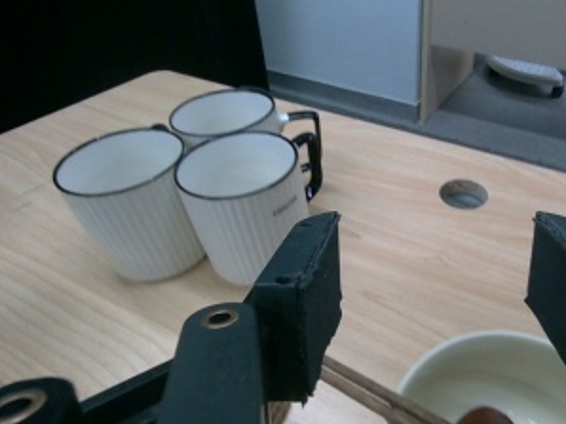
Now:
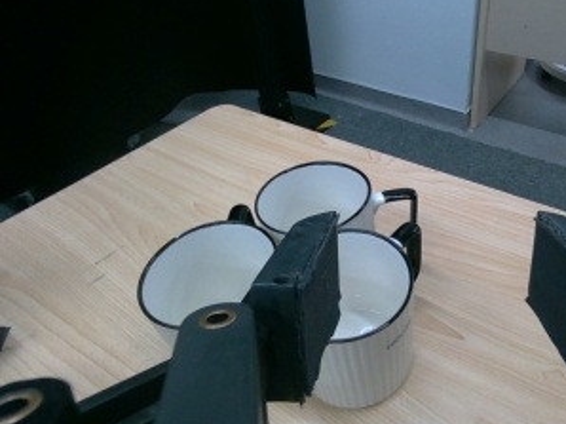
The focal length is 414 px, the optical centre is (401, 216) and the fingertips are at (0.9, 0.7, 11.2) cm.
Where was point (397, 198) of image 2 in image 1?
[301, 117]
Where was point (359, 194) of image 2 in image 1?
[263, 111]
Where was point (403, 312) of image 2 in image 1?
[286, 182]
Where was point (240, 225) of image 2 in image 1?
[154, 132]
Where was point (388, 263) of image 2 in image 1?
[277, 151]
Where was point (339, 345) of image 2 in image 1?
[226, 201]
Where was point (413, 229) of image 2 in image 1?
[309, 136]
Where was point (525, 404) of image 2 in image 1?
[405, 280]
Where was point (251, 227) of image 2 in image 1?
[164, 132]
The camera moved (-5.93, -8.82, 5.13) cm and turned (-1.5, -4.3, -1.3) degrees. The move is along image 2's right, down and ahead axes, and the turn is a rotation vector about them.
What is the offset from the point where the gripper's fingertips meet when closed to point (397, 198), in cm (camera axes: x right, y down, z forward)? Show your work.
In image 1: (301, 117)
Lens distortion: small
With the camera's turn undone = (301, 117) rotated by (1.5, 4.3, 1.3) degrees = (335, 105)
Disparity in y = 105 - 198 = -93 px
Pixels from centre = 105 - 216 = -111 px
Depth = (focal length × move down - pixels from centre × move ahead) / disparity = (414 × (-8.82) - (-111) × 5.13) / (-93) = (-3651.48 - (-569.43)) / (-93) = -3082.05 / (-93) = 33.1 cm
Right of the camera = (x - centre x) × depth / focal length = (397 - 401) × 33.1 / 414 = -0.3 cm
Down from the camera = (y - centre y) × depth / focal length = (198 - 216) × 33.1 / 414 = -1.4 cm
Offset = (right, down, depth) - fingertips = (-0.3, -1.4, 33.1) - (0.9, 0.7, 11.2) = (-1.2, -2.1, 21.9) cm
Between the fingers? no
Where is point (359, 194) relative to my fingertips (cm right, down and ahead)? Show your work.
In image 1: (263, 111)
Lens distortion: small
With the camera's turn undone = (263, 111) rotated by (1.5, 4.3, 1.3) degrees = (298, 99)
Disparity in y = 99 - 194 = -95 px
Pixels from centre = 99 - 216 = -117 px
Depth = (focal length × move down - pixels from centre × move ahead) / disparity = (414 × (-8.82) - (-117) × 5.13) / (-95) = (-3651.48 - (-600.21)) / (-95) = -3051.27 / (-95) = 32.1 cm
Right of the camera = (x - centre x) × depth / focal length = (359 - 401) × 32.1 / 414 = -3.3 cm
Down from the camera = (y - centre y) × depth / focal length = (194 - 216) × 32.1 / 414 = -1.7 cm
Offset = (right, down, depth) - fingertips = (-3.3, -1.7, 32.1) - (0.9, 0.7, 11.2) = (-4.2, -2.4, 20.9) cm
Between the fingers? no
